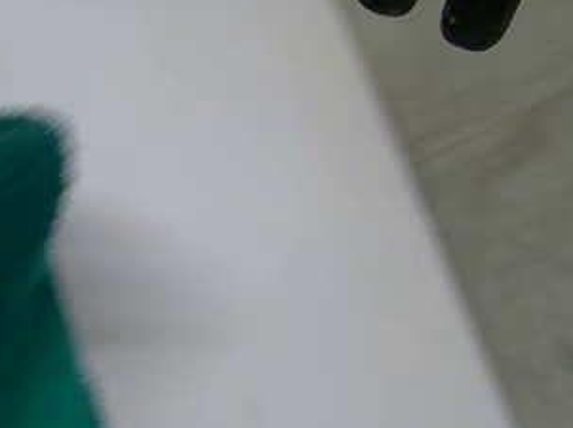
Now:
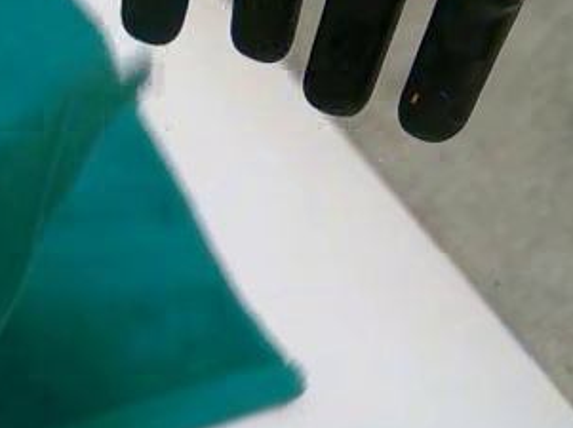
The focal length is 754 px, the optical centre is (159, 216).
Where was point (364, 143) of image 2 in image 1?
[515, 403]
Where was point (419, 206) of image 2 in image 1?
out of view
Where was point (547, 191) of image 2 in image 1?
out of view
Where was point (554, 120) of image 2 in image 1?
out of view
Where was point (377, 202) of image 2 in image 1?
out of view
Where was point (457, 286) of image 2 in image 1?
out of view
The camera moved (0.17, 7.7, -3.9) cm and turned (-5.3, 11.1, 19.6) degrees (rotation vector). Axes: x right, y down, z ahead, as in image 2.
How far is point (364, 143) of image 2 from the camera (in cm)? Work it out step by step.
In image 1: (515, 403)
Lens distortion: small
Without the rotation = (515, 403) rotated by (5.3, -11.1, -19.6) degrees = (375, 226)
Disparity in y = 226 - 143 = 83 px
Pixels from centre = 226 - 216 = 10 px
Depth = (focal length * move down - pixels from centre * move ahead) / disparity = (754 * 7.7 - 10 * (-3.9)) / 83 = (5805.8 - (-39)) / 83 = 5844.8 / 83 = 70.4 cm
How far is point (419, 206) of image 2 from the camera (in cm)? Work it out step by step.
In image 1: out of view, so can't triangulate
Estimated depth ~ 68.5 cm
